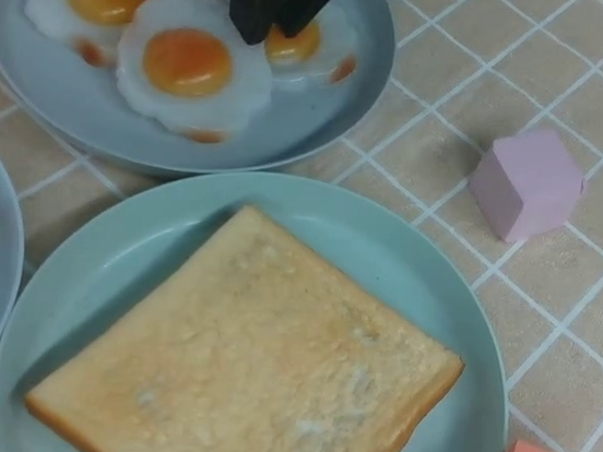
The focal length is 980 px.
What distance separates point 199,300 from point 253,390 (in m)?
0.042

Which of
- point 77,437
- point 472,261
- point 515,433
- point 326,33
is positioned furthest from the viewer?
point 326,33

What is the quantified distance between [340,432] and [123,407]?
77 millimetres

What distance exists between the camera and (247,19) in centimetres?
43.3

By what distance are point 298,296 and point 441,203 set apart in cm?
9.8

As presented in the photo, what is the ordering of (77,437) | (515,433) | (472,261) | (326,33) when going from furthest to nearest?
1. (326,33)
2. (472,261)
3. (515,433)
4. (77,437)

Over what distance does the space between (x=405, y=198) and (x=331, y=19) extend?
10.9cm

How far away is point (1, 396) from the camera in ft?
1.159

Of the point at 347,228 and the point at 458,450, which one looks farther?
the point at 347,228

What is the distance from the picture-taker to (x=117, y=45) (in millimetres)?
469

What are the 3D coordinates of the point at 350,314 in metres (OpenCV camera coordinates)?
(0.019, 0.035, 0.391)

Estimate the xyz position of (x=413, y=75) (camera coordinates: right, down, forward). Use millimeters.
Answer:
(57, -77, 501)

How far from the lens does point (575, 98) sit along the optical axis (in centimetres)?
51.0

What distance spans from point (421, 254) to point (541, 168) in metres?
0.069

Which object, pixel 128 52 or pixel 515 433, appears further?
pixel 128 52

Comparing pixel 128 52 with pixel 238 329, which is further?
pixel 128 52

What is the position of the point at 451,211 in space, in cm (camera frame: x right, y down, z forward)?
(6.9, -0.7, 45.2)

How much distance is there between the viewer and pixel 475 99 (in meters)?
0.497

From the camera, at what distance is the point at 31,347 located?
37.4 centimetres

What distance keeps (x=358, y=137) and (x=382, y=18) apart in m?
0.069

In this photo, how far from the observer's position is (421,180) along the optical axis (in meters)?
0.460

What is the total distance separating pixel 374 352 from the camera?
0.384 meters

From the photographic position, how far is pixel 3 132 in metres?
0.439
